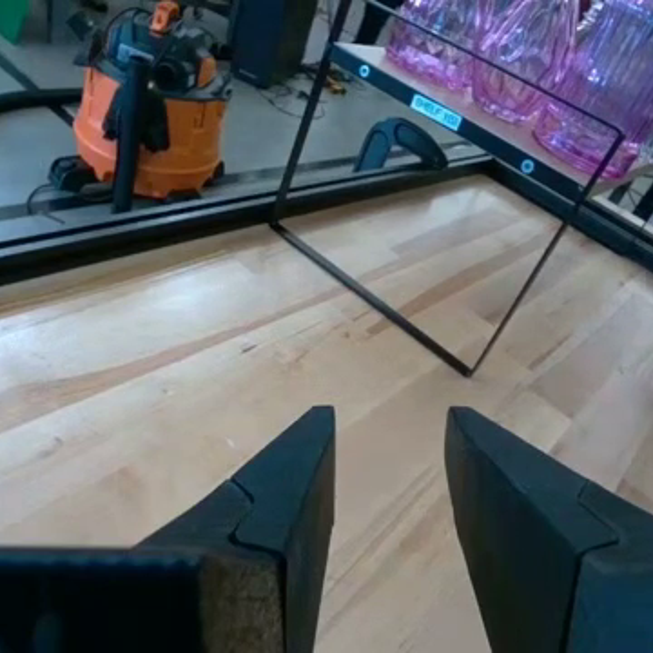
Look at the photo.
What is the distance that the fingertips are from the smaller pink bottle vase at (528, 35) (centimeters)? Answer in a sentence. Distance from the claw tips to the smaller pink bottle vase at (528, 35) is estimated at 33.0 cm.
how far the tall pink ribbed vase at (633, 62) from gripper fingers
In centimeters, please. Answer in a sentence. The distance from the fingertips to the tall pink ribbed vase at (633, 62) is 31.3 cm.
